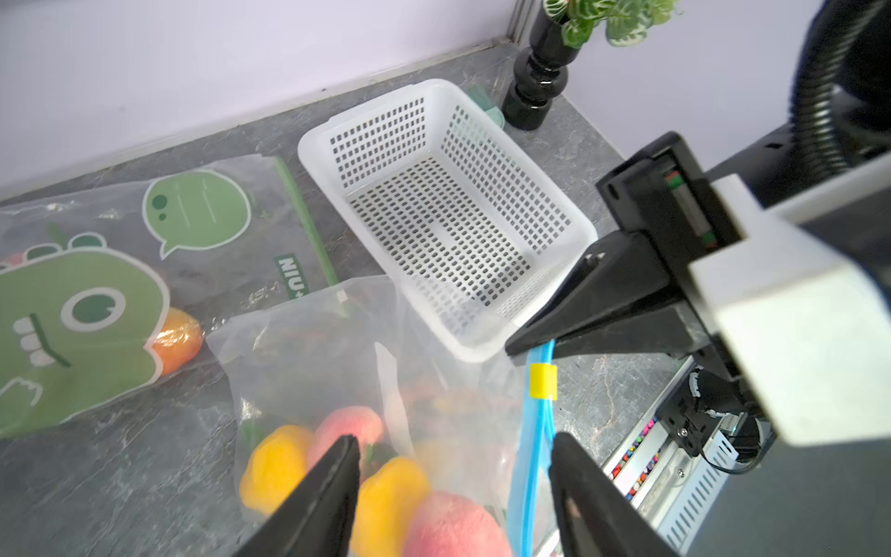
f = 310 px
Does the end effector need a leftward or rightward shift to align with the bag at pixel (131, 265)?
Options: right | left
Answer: left
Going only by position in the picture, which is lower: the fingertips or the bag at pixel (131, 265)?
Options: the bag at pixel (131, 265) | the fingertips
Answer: the fingertips
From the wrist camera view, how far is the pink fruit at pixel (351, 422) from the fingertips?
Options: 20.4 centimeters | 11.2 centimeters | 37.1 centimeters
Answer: 20.4 centimeters
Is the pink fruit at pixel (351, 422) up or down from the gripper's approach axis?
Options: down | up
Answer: down
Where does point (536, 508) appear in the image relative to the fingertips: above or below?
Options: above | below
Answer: below
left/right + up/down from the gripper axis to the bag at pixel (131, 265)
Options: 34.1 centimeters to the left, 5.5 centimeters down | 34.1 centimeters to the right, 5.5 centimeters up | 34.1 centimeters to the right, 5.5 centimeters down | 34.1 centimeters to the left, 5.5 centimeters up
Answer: 34.1 centimeters to the left, 5.5 centimeters down
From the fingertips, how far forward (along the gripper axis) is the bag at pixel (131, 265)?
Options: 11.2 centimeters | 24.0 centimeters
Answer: 24.0 centimeters
